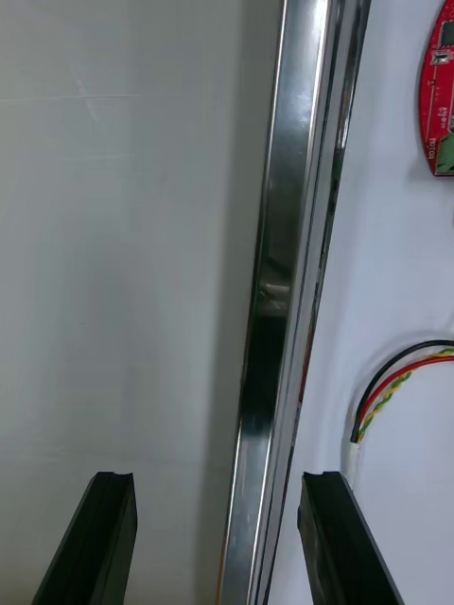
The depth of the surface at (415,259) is one hundred twenty-three millimetres.
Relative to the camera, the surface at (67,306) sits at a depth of one hundred thirty-five millimetres.
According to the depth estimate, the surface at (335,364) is one hundred thirty-four millimetres from the camera.
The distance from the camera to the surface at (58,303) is one hundred thirty-five millimetres.
